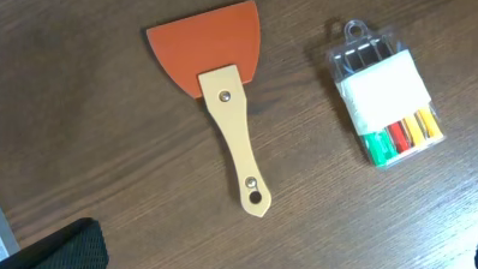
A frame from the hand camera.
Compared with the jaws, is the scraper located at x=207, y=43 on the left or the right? Left.
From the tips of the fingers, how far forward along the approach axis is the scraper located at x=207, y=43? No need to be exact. 10 in.
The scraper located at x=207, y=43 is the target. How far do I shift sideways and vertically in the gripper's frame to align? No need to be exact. 3 in to the left and 1 in down.
